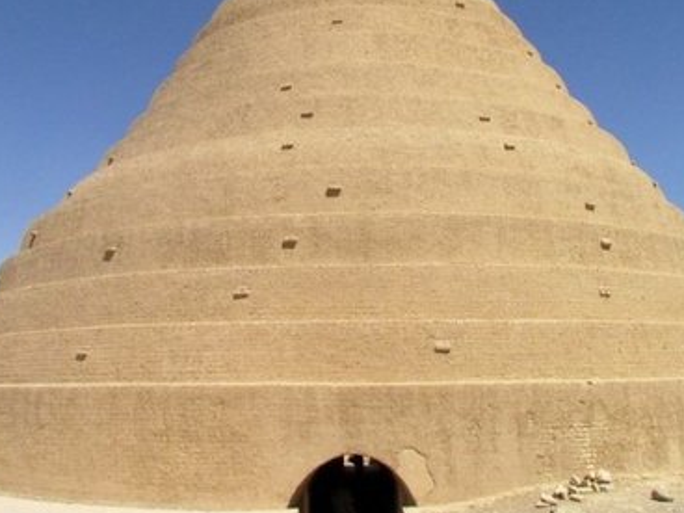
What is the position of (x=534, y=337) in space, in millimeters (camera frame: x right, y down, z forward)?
(2887, 1210, 12349)

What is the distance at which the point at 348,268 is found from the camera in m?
12.7

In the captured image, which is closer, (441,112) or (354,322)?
(354,322)

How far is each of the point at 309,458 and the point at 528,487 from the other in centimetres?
306

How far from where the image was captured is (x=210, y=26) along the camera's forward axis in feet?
62.4

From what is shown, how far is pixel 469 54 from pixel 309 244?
6276 millimetres

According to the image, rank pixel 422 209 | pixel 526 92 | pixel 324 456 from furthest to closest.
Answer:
1. pixel 526 92
2. pixel 422 209
3. pixel 324 456

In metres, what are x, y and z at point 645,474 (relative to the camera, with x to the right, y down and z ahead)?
(4.44, 3.19, 12.07)

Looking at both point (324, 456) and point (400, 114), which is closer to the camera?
point (324, 456)

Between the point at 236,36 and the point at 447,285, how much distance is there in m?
8.32

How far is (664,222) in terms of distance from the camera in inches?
623

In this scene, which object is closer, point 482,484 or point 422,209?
point 482,484

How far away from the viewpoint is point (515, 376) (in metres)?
12.0

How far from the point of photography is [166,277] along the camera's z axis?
13328 mm

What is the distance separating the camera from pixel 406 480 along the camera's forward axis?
1129cm

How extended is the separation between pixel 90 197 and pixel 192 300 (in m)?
4.29

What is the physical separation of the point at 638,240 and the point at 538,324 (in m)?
3.45

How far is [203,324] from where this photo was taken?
1253 centimetres

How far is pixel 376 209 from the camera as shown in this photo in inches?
529

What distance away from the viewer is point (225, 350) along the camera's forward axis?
12216mm

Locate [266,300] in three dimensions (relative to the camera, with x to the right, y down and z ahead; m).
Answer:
(-1.15, 0.67, 12.67)

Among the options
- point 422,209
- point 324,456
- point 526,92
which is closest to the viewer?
point 324,456

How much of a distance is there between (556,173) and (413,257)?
3613 mm
